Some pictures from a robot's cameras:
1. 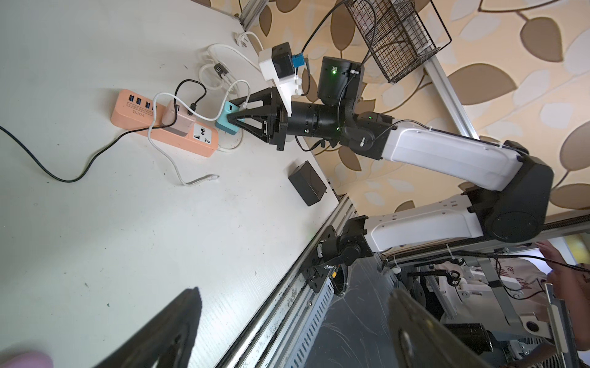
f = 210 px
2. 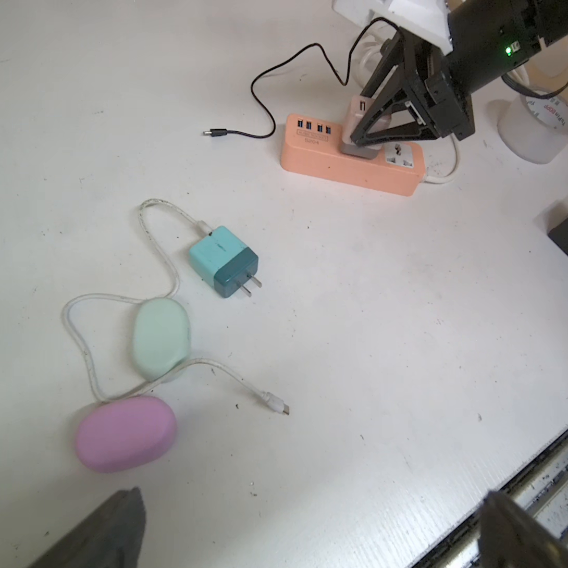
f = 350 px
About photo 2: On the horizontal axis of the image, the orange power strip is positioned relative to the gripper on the right.
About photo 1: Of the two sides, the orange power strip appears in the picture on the left.
